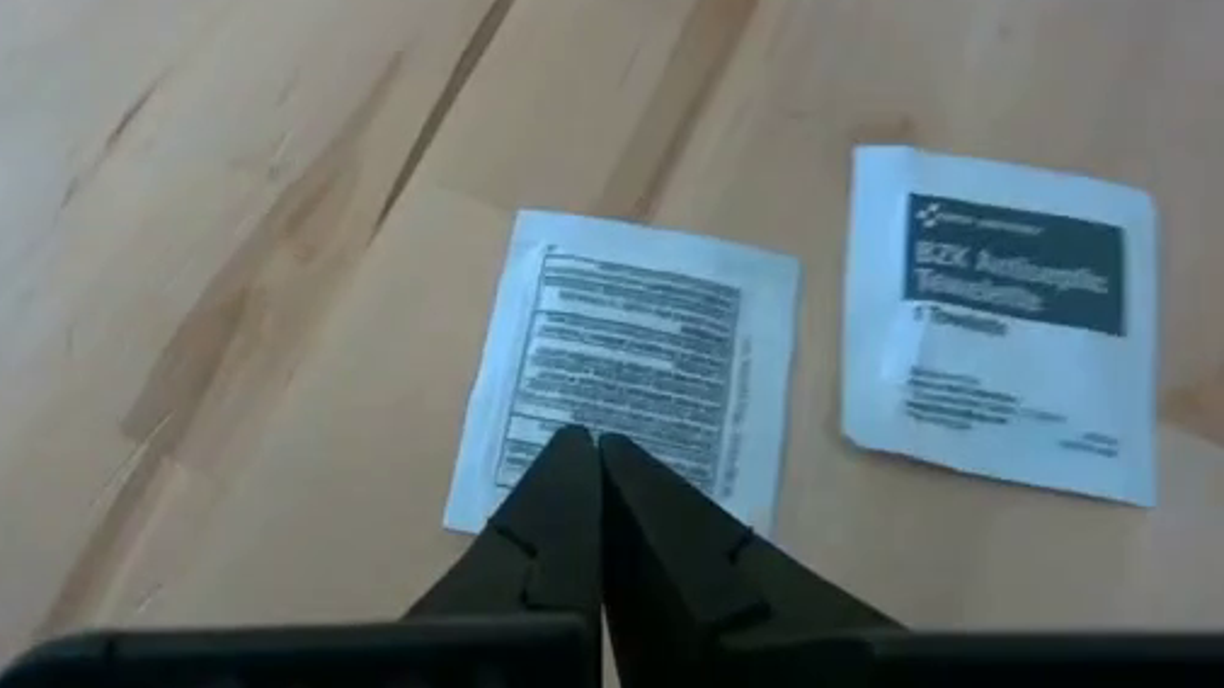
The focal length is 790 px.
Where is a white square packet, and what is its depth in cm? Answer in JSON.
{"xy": [1002, 250], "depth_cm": 13.5}
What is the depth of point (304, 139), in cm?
14.7
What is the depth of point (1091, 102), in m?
0.143
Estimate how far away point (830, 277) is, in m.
0.135
